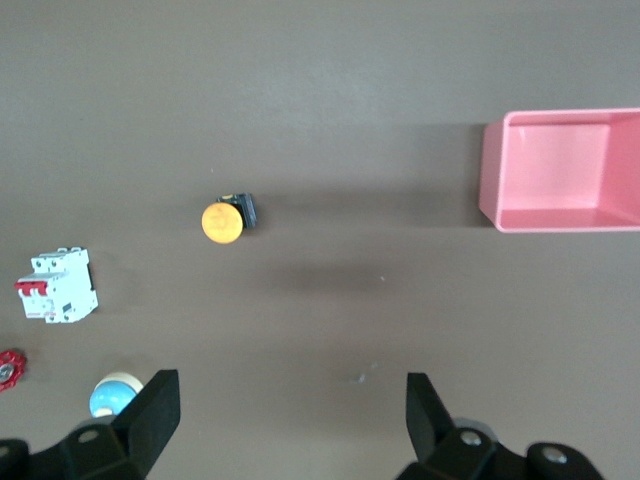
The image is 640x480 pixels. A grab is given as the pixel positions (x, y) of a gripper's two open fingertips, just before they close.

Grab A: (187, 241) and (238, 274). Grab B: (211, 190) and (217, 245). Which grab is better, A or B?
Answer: B

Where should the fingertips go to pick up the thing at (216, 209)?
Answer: [[211, 192], [247, 241]]

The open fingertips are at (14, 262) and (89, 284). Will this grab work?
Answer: Yes

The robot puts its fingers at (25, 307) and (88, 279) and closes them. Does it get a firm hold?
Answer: Yes

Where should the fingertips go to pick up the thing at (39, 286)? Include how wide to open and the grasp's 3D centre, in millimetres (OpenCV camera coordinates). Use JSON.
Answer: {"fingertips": [[40, 322], [47, 250]], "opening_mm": 90, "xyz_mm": [-314, 51, 431]}

